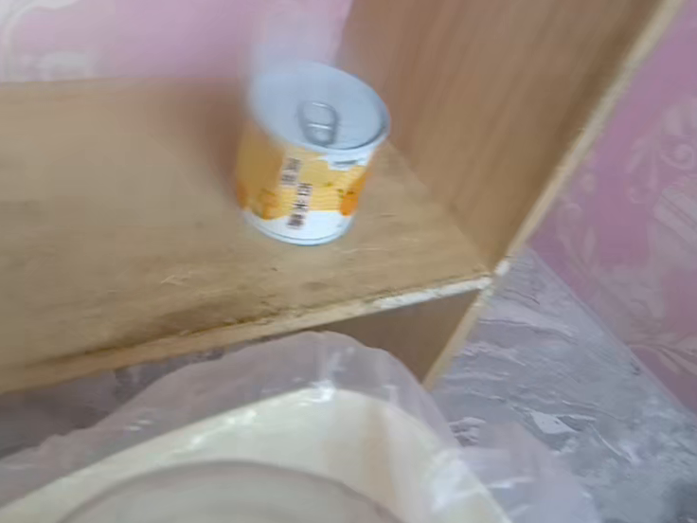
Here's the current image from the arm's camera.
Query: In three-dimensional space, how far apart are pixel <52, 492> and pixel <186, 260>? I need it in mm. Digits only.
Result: 152
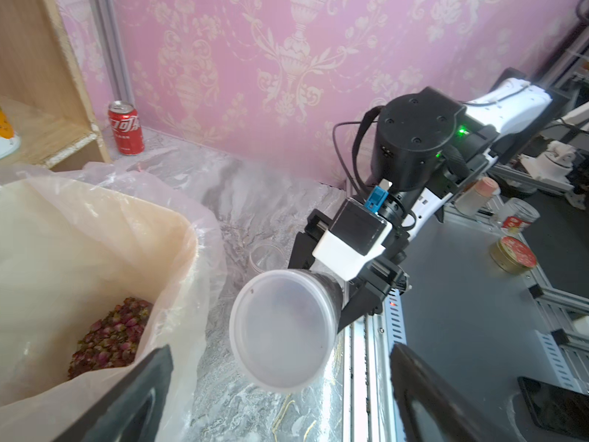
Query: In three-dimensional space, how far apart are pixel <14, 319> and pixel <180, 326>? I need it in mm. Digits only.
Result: 234
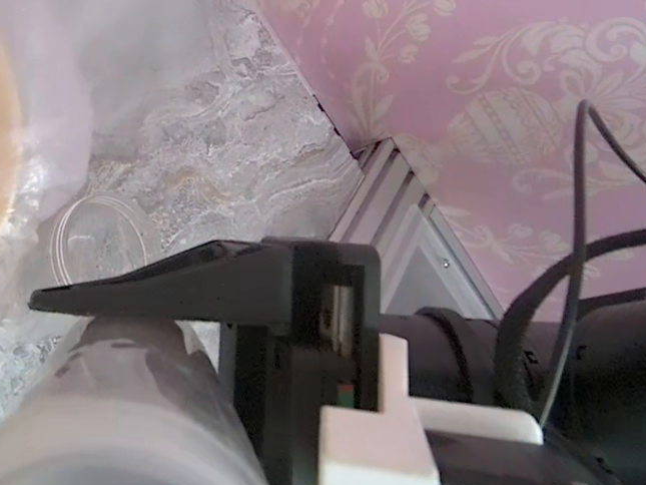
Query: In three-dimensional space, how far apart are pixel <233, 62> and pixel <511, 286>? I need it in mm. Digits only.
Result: 410
